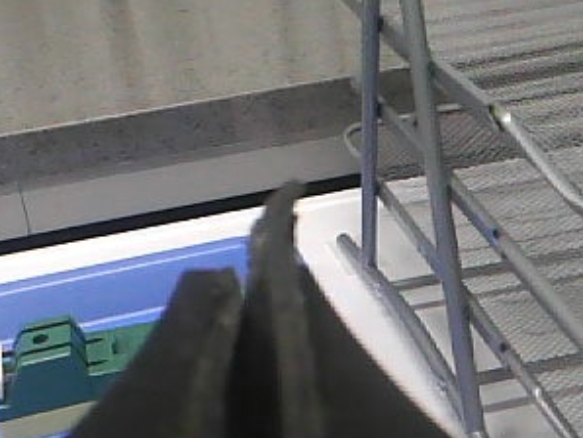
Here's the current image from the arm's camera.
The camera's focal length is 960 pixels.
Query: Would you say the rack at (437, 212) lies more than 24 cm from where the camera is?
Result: Yes.
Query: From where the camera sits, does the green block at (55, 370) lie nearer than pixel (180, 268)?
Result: Yes.
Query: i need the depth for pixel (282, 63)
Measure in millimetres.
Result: Approximately 754 mm.
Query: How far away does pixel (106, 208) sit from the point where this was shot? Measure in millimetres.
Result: Approximately 727 mm.
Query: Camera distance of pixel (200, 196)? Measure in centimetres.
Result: Approximately 74.0 cm.
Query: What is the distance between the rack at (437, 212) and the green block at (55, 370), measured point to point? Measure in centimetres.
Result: Approximately 21.6 cm.
